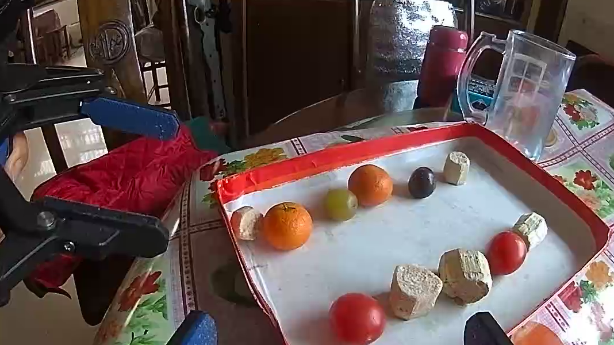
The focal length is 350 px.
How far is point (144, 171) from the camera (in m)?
0.625
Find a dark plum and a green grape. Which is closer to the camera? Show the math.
Dark plum: pixel (421, 182), depth ~ 30.2 cm
Green grape: pixel (341, 203), depth ~ 26.8 cm
Comparison: 26.8 < 30.2
Answer: green grape
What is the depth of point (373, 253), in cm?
26.0
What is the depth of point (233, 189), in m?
0.272
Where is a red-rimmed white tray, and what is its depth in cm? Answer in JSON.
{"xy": [594, 219], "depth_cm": 27.4}
